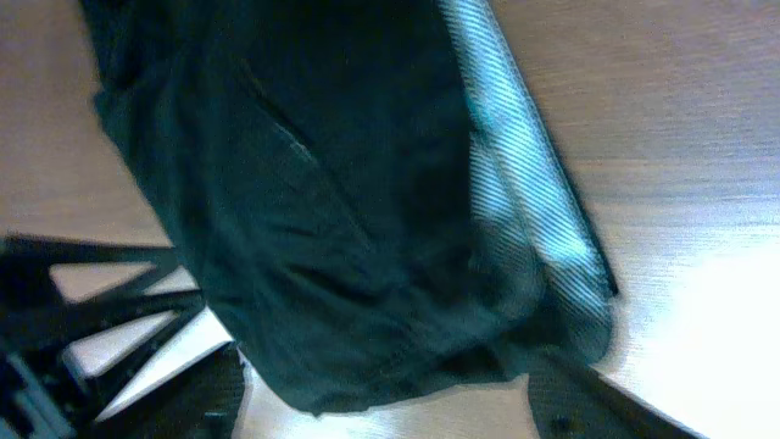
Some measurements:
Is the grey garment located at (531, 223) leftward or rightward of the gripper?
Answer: Right.
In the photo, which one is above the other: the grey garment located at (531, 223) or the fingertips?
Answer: The grey garment located at (531, 223).
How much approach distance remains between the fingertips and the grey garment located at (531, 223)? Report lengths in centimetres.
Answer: About 10.0 centimetres.
